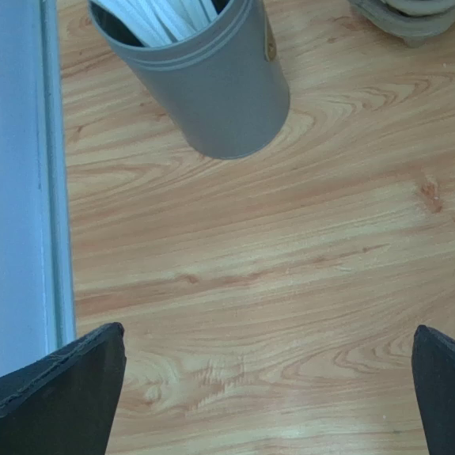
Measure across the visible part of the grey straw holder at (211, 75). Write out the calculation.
Physical size ≈ 10.2 cm
Edge pixels: (145, 86), (275, 47)
Size in pixels = √((275 - 145)² + (86 - 47)²) = 136 px
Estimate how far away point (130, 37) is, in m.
0.35
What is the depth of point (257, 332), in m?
0.42
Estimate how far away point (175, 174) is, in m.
0.47
